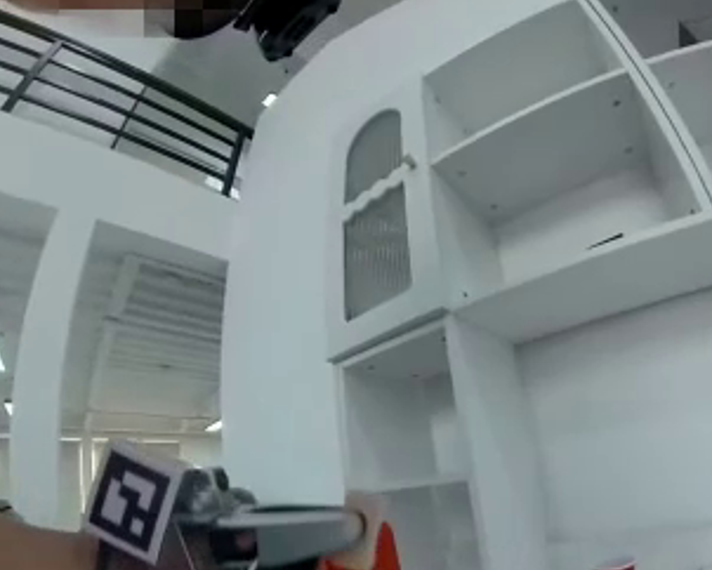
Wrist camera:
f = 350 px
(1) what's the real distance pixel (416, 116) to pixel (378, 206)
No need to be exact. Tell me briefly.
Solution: Between pixel (416, 116) and pixel (378, 206), the distance is 8 inches.
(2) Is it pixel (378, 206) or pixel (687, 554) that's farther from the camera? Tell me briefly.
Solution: Of pixel (378, 206) and pixel (687, 554), the more distant from the viewpoint is pixel (378, 206).
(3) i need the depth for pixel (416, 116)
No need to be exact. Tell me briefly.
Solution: Seen from the camera, pixel (416, 116) lies at a depth of 30 inches.
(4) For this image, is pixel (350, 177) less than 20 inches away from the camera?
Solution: no
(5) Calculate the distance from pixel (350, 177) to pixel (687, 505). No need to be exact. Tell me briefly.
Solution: distance from pixel (350, 177) to pixel (687, 505) is roughly 38 inches
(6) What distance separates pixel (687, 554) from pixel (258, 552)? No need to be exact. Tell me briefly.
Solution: The distance separating pixel (687, 554) and pixel (258, 552) is roughly 24 inches.
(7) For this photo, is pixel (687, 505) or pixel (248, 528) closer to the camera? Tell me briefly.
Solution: Pixel (687, 505) and pixel (248, 528) differ in depth, and the closer of them is pixel (248, 528).
